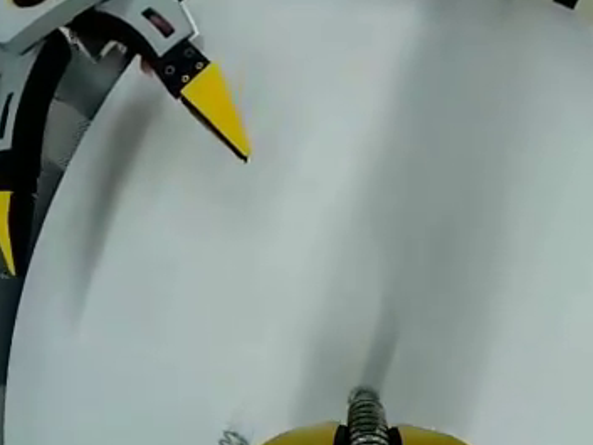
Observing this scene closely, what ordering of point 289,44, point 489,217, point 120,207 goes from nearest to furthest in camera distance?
1. point 489,217
2. point 120,207
3. point 289,44

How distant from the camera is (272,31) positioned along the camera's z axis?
0.931 feet

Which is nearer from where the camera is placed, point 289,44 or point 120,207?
point 120,207

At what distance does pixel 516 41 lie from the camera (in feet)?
0.81

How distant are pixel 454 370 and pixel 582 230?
13.0 cm

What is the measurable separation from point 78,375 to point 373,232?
227 mm

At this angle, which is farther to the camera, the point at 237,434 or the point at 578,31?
the point at 578,31

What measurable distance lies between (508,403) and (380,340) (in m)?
0.08

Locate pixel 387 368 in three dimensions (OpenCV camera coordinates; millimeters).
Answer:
(47, 78, 175)

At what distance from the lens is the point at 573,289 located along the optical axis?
0.553ft

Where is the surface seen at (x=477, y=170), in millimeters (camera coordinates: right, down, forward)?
(114, -37, 207)

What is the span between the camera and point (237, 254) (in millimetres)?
213

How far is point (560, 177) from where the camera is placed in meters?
0.20

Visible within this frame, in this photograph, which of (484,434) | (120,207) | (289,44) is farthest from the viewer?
(289,44)

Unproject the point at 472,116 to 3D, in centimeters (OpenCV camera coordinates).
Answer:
(12.0, -7.9, 22.2)

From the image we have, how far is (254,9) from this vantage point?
30.3 cm

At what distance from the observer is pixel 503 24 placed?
25.7 centimetres

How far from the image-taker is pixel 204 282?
21.0 cm

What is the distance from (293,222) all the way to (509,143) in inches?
6.17

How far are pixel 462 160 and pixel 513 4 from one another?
0.23 metres

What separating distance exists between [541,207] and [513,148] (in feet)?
0.15

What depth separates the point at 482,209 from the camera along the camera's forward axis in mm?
197
